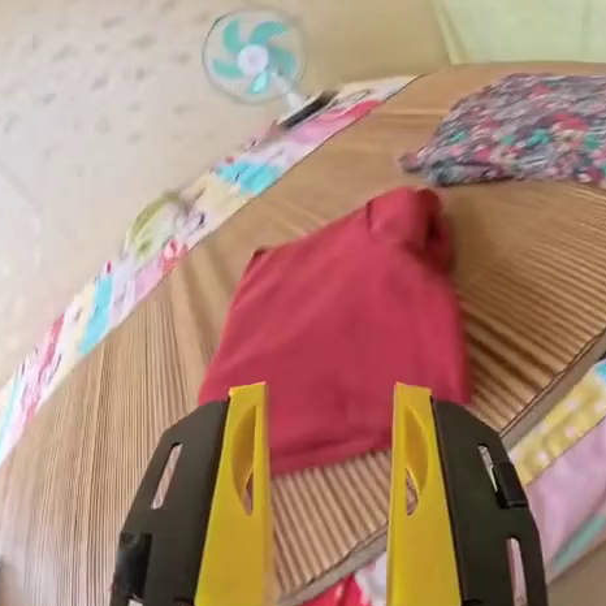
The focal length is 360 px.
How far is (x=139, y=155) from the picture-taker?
1697mm

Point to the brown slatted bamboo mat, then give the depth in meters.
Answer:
[90,489], 0.536 meters

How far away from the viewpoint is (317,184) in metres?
0.840

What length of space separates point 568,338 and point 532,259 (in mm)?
117

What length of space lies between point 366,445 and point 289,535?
0.354 feet

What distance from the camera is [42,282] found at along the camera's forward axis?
174.9cm

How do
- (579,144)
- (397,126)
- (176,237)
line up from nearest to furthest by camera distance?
(579,144) < (397,126) < (176,237)

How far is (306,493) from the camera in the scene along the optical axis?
304mm

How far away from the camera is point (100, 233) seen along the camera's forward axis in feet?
5.823

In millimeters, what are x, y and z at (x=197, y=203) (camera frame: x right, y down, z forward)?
(-424, -413, 1457)

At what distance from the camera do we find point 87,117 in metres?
1.532

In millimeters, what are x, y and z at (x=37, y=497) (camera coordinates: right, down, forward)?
(-653, 417, 657)

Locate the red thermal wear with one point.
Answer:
[342, 341]

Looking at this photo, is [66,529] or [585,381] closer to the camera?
[585,381]

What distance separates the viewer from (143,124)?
1644 millimetres

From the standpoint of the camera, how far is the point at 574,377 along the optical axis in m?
0.248

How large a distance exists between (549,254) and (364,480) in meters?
0.308

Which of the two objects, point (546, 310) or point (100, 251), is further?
point (100, 251)

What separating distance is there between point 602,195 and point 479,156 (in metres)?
0.180
